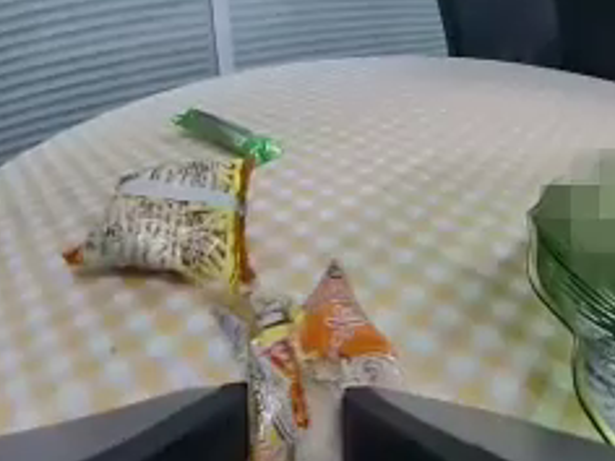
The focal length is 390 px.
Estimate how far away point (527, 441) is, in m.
0.066
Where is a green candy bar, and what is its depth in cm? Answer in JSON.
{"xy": [207, 128], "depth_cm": 34.5}
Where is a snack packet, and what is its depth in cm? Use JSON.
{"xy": [173, 214], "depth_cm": 19.5}
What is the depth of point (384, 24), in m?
0.889
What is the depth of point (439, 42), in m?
1.002
